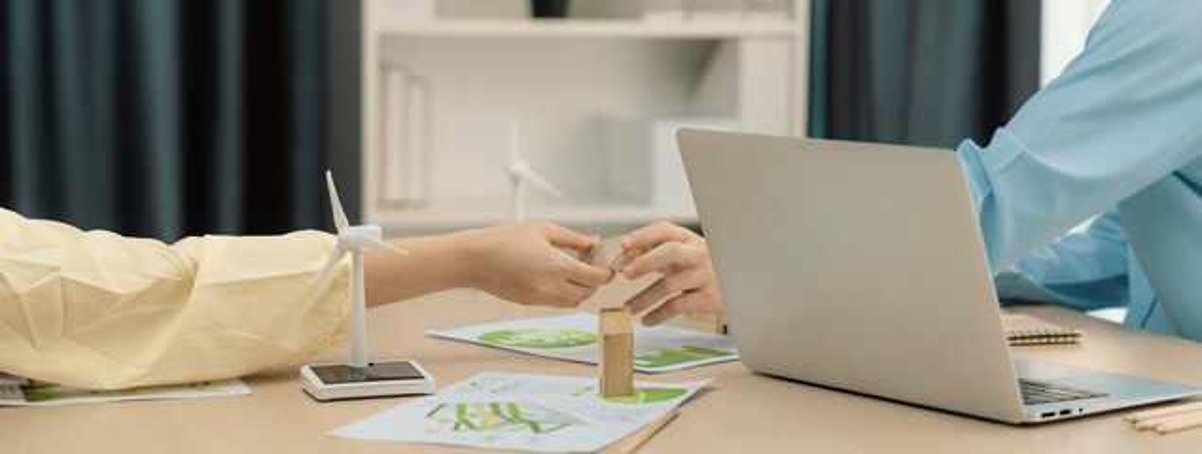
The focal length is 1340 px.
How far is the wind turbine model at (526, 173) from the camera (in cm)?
168.5
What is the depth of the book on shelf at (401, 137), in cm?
247.5
